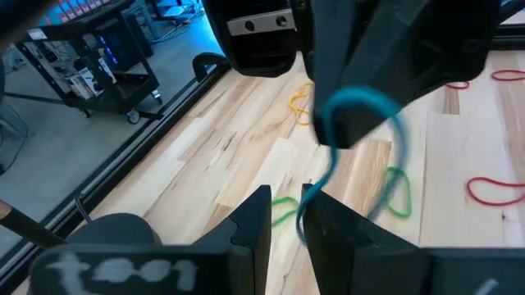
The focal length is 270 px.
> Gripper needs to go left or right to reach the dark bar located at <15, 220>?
left
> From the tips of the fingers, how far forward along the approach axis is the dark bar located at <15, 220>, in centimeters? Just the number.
10.1
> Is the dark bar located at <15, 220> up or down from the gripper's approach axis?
down
